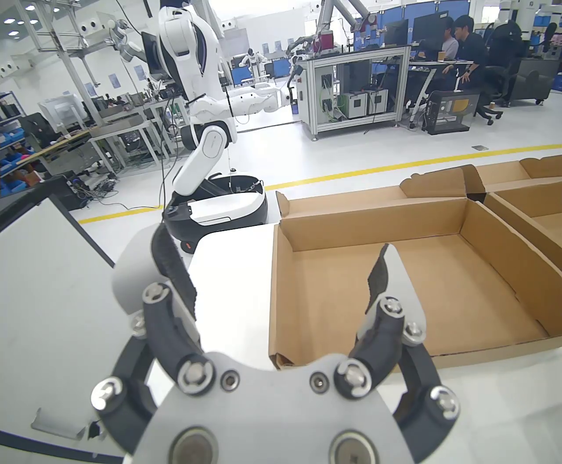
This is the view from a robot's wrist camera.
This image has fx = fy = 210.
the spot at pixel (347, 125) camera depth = 9.1 feet
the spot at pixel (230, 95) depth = 3.3 feet
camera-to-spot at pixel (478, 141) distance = 7.0 feet
